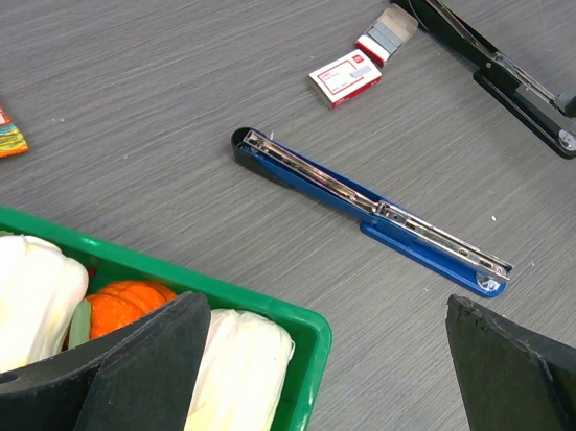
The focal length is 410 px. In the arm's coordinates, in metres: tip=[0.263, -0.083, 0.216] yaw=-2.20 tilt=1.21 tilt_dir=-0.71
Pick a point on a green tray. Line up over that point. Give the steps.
Green tray: at (117, 263)
Going straight down, the gripper lands at: (284, 342)
Gap right in the image ≈ -0.111 m
Gap up in the image ≈ 0.049 m
Image right, in the arm's axes = (cos(yaw), sin(yaw)) = (cos(-2.20), sin(-2.20)) = (-0.589, -0.808)
Image up, in the arm's axes = (-sin(yaw), cos(yaw)) = (0.808, -0.589)
Move = gap right * image right + gap up * image up = -0.111 * (-0.589, -0.808) + 0.049 * (0.808, -0.589) = (0.105, 0.061) m
New position = tip + move = (0.263, -0.083) + (0.105, 0.061) = (0.368, -0.022) m
Length of the move = sqrt(0.105^2 + 0.061^2) = 0.121 m
Lined up to begin with (within 0.02 m)? 0.121 >= 0.02, so no
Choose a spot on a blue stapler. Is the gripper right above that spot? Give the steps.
Blue stapler: at (456, 260)
Going straight down, the gripper lands at: (284, 342)
Gap right in the image ≈ 0.163 m
Gap up in the image ≈ 0.084 m
Image right, in the arm's axes = (cos(yaw), sin(yaw)) = (cos(-2.20), sin(-2.20)) = (-0.589, -0.808)
Image up, in the arm's axes = (-sin(yaw), cos(yaw)) = (0.808, -0.589)
Move = gap right * image right + gap up * image up = 0.163 * (-0.589, -0.808) + 0.084 * (0.808, -0.589) = (-0.028, -0.181) m
New position = tip + move = (0.263, -0.083) + (-0.028, -0.181) = (0.235, -0.264) m
Length of the move = sqrt((-0.028)^2 + (-0.181)^2) = 0.183 m
Lined up (within 0.02 m)? 0.183 >= 0.02, so no
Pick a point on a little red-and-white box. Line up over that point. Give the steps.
Little red-and-white box: at (349, 75)
Going straight down, the gripper lands at: (284, 342)
Gap right in the image ≈ 0.062 m
Gap up in the image ≈ 0.273 m
Image right, in the arm's axes = (cos(yaw), sin(yaw)) = (cos(-2.20), sin(-2.20)) = (-0.589, -0.808)
Image up, in the arm's axes = (-sin(yaw), cos(yaw)) = (0.808, -0.589)
Move = gap right * image right + gap up * image up = 0.062 * (-0.589, -0.808) + 0.273 * (0.808, -0.589) = (0.184, -0.211) m
New position = tip + move = (0.263, -0.083) + (0.184, -0.211) = (0.447, -0.294) m
Length of the move = sqrt(0.184^2 + (-0.211)^2) = 0.280 m
Lined up to begin with (within 0.02 m)? 0.280 >= 0.02, so no
